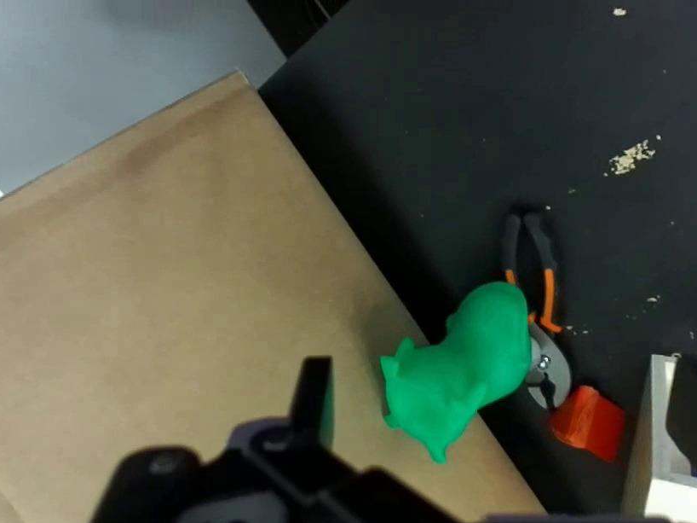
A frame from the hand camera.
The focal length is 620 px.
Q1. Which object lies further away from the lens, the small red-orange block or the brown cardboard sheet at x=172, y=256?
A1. the small red-orange block

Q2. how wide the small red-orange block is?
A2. 0.057 m

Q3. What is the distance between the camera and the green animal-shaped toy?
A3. 0.426 m

